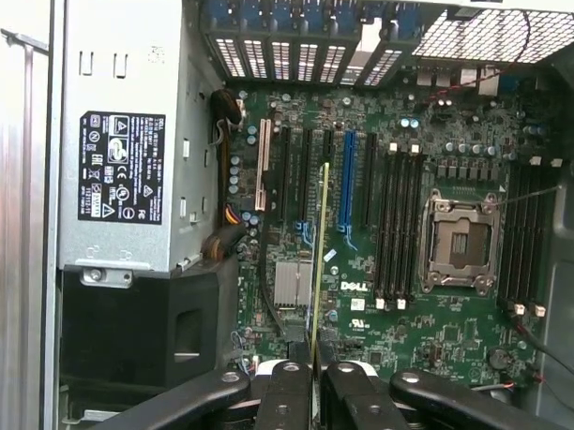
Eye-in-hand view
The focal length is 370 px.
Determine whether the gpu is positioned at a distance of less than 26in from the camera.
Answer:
I can't see the gpu here.
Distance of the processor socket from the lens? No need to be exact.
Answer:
About 14in from the camera.
